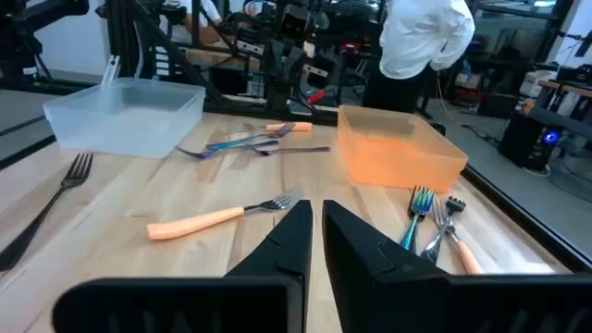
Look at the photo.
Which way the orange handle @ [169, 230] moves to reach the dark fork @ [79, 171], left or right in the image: left.
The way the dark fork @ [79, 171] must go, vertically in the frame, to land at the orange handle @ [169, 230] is down.
